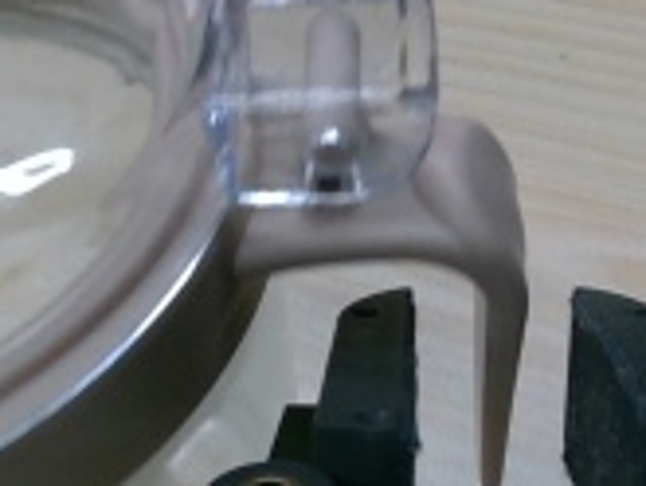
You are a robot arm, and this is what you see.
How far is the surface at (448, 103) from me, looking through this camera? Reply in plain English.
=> Looks like 220 mm.
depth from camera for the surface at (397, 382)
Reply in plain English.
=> The depth is 82 mm.
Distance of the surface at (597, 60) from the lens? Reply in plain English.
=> The camera is 229 mm from the surface at (597, 60).
